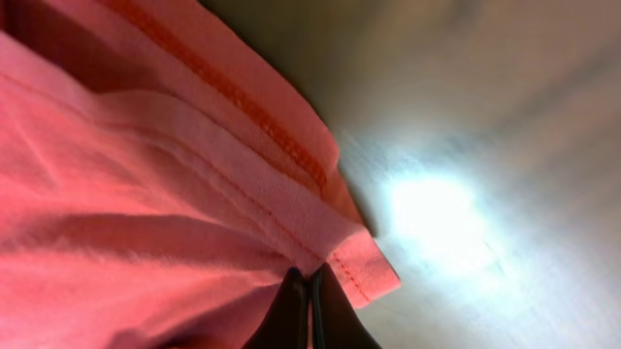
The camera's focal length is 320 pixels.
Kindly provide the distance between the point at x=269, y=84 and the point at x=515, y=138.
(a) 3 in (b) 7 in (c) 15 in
a

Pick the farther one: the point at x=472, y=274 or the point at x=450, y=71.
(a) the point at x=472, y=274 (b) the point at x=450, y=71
a

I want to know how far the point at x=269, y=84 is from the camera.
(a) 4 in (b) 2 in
a

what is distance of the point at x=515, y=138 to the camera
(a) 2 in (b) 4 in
b

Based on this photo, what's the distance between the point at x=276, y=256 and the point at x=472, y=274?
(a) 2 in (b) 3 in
b

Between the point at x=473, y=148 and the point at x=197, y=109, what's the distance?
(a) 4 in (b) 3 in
a

